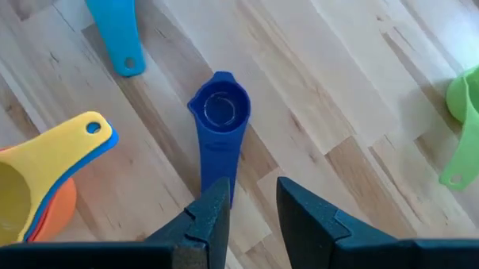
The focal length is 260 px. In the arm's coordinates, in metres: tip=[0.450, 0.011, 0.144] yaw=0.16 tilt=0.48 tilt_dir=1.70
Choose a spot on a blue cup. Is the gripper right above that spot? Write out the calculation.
Blue cup: at (219, 105)
Where the gripper would land: (240, 179)
Offset right in the picture ≈ -0.022 m
Offset up in the picture ≈ 0.073 m
Picture right, in the arm's axes = (cos(yaw), sin(yaw)) = (cos(0.16), sin(0.16)) = (0.987, 0.159)
Picture up, in the arm's axes = (-sin(yaw), cos(yaw)) = (-0.159, 0.987)
Move = offset right · picture right + offset up · picture up = -0.022 · (0.987, 0.159) + 0.073 · (-0.159, 0.987) = (-0.033, 0.069) m
Target = tip + move = (0.450, 0.011) + (-0.033, 0.069) = (0.417, 0.080) m
Length of the move = √((-0.033)² + 0.069²) = 0.076 m
Lined up (within 0.02 m)? 0.076 ≥ 0.02, so no
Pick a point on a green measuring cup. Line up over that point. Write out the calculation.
Green measuring cup: at (461, 171)
Where the gripper would land: (240, 179)
Offset right in the picture ≈ 0.216 m
Offset up in the picture ≈ 0.008 m
Picture right, in the arm's axes = (cos(yaw), sin(yaw)) = (cos(0.16), sin(0.16)) = (0.987, 0.159)
Picture up, in the arm's axes = (-sin(yaw), cos(yaw)) = (-0.159, 0.987)
Move = offset right · picture right + offset up · picture up = 0.216 · (0.987, 0.159) + 0.008 · (-0.159, 0.987) = (0.212, 0.042) m
Target = tip + move = (0.450, 0.011) + (0.212, 0.042) = (0.662, 0.053) m
Length of the move = √(0.212² + 0.042²) = 0.216 m
Lined up before moving (within 0.02 m)? 0.216 ≥ 0.02, so no
